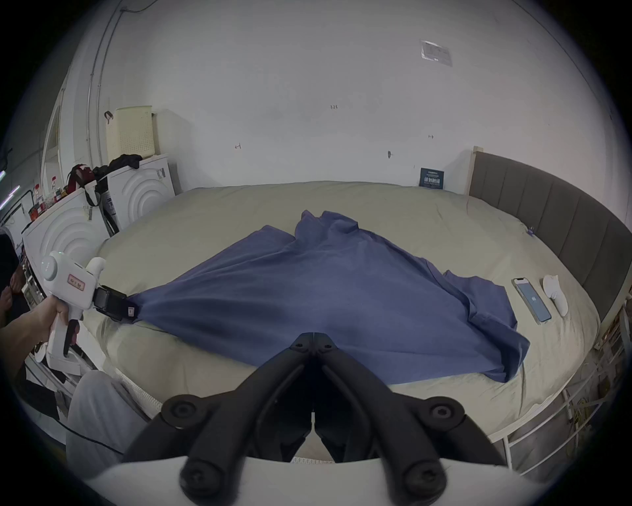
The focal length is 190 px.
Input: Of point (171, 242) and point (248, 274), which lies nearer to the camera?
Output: Closer: point (248, 274)
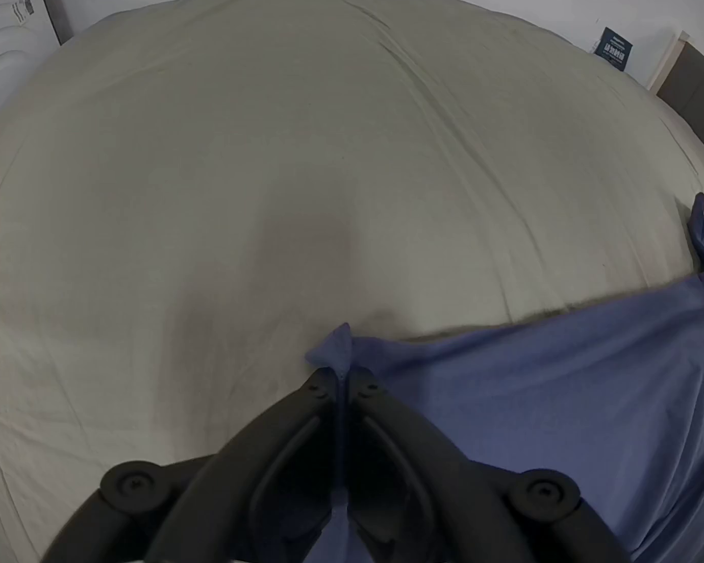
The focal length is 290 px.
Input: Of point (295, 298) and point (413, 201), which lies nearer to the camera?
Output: Closer: point (295, 298)
